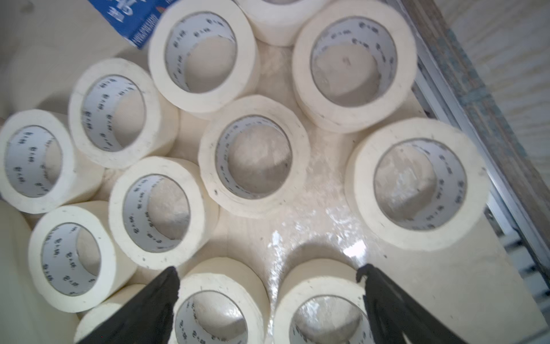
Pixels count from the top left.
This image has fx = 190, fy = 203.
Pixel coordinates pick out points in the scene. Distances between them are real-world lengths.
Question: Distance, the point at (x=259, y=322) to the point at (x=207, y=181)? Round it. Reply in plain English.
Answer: Between the point at (x=259, y=322) and the point at (x=207, y=181), the distance is 15 centimetres.

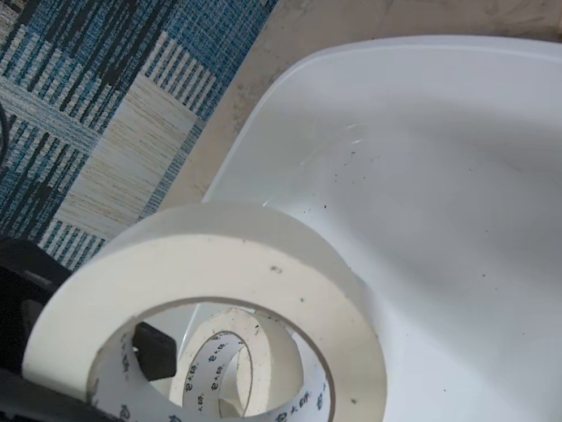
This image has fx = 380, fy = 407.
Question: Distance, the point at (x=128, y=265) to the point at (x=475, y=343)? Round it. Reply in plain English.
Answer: Between the point at (x=128, y=265) and the point at (x=475, y=343), the distance is 23 centimetres.

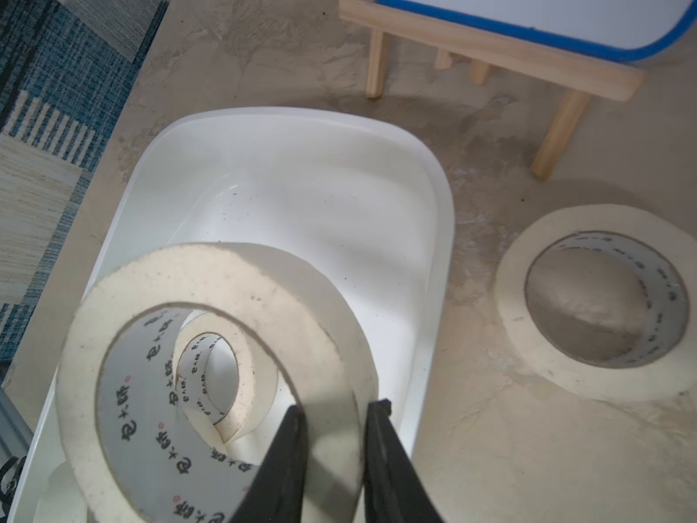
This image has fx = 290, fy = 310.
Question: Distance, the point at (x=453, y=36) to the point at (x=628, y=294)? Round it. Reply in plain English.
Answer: Between the point at (x=453, y=36) and the point at (x=628, y=294), the distance is 21 centimetres.

